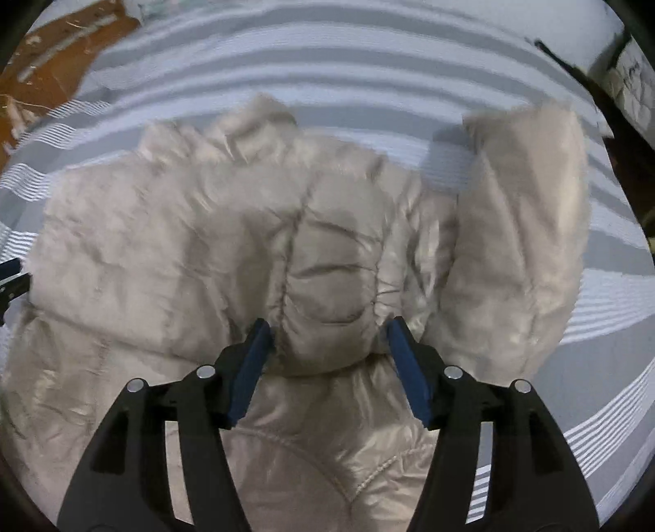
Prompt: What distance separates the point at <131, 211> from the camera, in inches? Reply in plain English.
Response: I'd say 7.0 inches.

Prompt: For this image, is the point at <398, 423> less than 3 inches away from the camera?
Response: no

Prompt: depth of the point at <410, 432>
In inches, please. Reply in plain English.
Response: Approximately 5.6 inches.

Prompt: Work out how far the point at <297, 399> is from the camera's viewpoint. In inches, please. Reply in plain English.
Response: I'd estimate 5.9 inches.

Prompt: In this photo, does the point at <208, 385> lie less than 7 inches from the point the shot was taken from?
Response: yes

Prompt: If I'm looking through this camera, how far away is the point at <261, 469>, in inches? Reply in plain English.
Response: Close to 4.8 inches.

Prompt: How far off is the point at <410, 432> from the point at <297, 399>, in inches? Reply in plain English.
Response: Somewhere around 3.3 inches.

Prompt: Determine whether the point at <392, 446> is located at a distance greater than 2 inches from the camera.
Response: yes

